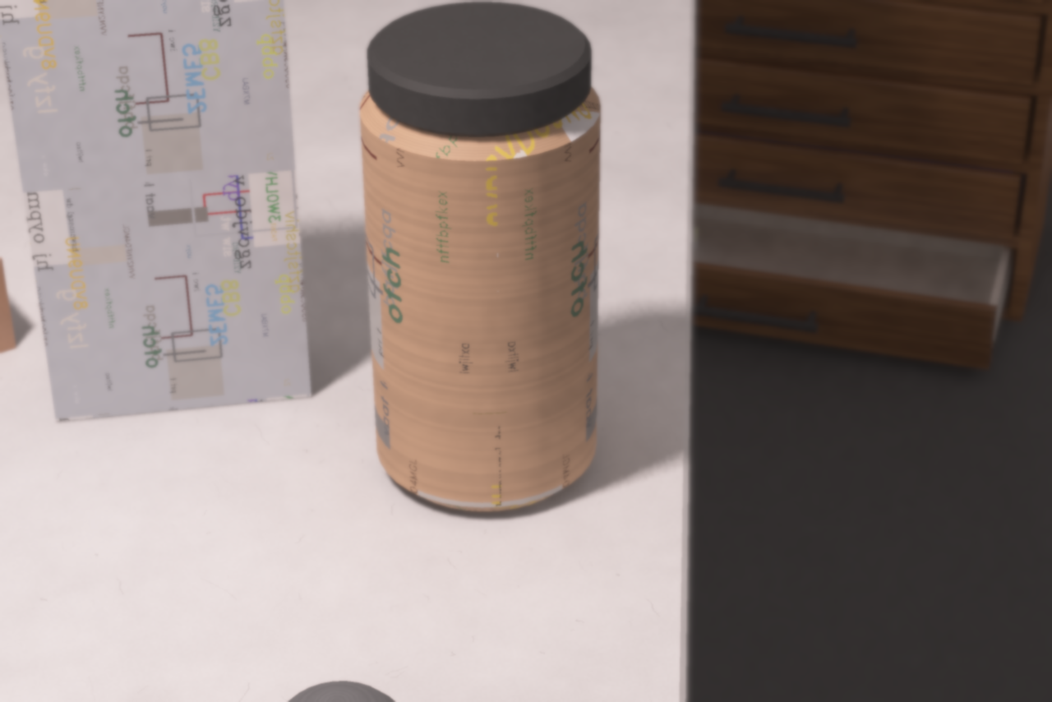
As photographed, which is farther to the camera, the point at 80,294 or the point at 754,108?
the point at 754,108

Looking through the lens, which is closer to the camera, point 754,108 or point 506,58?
point 506,58

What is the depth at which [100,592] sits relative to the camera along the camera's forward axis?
66.7 cm

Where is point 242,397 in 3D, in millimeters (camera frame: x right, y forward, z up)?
(-97, 751, -16)

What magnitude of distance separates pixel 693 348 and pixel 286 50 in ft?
5.992

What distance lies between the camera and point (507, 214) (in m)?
0.637

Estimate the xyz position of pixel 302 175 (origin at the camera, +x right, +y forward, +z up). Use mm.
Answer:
(-90, 895, 71)

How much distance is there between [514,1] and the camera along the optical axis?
1.043 meters

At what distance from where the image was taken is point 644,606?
2.164 ft

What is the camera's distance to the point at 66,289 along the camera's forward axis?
2.356 ft

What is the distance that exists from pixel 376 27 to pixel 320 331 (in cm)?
26.7

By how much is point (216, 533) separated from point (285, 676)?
0.242 ft

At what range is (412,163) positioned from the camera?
2.078 feet

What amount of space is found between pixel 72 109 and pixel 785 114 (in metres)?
1.813

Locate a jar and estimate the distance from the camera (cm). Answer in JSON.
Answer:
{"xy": [482, 251], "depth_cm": 64.3}

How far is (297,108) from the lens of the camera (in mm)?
947

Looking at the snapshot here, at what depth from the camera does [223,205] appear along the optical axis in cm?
71.2

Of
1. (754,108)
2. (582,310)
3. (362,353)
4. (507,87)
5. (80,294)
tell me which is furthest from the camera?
(754,108)
